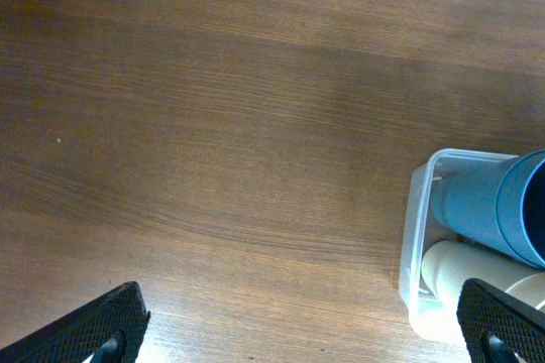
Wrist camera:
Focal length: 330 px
Under 10 cm from my fingertips to the blue cup seen at (539, 205)? (yes/no)

no

